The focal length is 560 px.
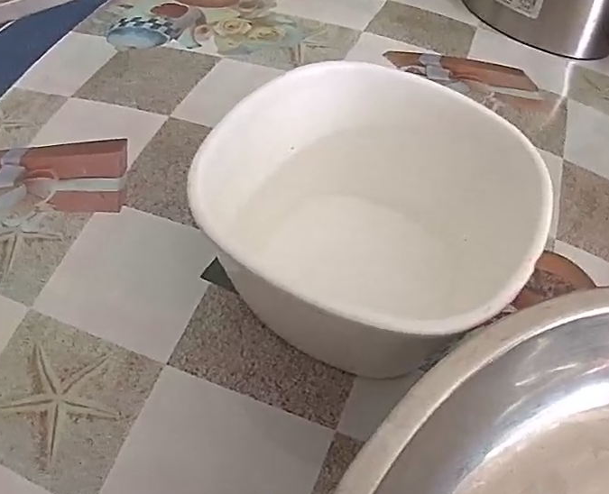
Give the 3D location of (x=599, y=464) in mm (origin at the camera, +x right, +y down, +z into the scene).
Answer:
(93, 64, 145)

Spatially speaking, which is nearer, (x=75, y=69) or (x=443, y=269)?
(x=443, y=269)

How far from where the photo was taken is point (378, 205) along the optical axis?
0.24 metres

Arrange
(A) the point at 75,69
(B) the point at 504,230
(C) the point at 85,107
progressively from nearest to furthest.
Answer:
(B) the point at 504,230 → (C) the point at 85,107 → (A) the point at 75,69

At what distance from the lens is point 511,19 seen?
1.149 feet

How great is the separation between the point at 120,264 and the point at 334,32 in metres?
0.21

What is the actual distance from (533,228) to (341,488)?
0.10 meters

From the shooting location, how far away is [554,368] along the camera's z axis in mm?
145

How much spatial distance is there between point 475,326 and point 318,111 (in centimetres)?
10.9

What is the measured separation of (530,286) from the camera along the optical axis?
0.22 m

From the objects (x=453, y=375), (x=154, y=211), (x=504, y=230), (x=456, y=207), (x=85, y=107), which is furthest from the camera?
(x=85, y=107)

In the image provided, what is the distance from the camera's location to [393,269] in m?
0.22

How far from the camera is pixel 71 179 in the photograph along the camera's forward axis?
250 millimetres

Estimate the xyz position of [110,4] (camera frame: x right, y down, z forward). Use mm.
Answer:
(-136, -181, 356)

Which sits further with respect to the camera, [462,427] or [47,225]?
[47,225]

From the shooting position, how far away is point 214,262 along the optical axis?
0.22 m

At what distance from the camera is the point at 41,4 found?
35.9 cm

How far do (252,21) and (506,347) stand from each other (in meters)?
0.28

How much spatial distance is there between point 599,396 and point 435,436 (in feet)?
0.24

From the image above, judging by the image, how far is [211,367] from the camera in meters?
0.20

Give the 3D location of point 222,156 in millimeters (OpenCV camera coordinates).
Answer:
(-26, -30, 179)

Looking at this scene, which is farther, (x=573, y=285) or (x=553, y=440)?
(x=573, y=285)

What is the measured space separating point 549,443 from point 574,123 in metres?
0.22
